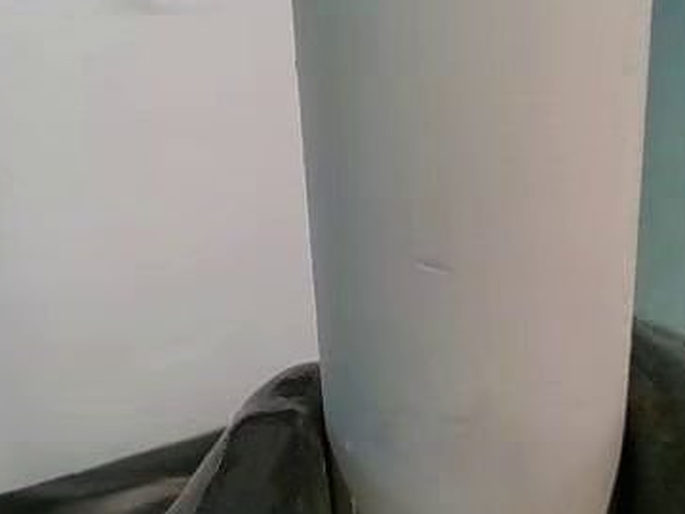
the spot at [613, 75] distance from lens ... 64 mm
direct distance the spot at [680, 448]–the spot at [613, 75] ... 34 mm
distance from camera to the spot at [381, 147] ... 67 mm
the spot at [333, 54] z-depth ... 68 mm
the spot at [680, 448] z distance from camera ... 67 mm
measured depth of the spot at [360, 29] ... 66 mm
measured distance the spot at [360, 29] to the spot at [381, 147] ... 10 mm
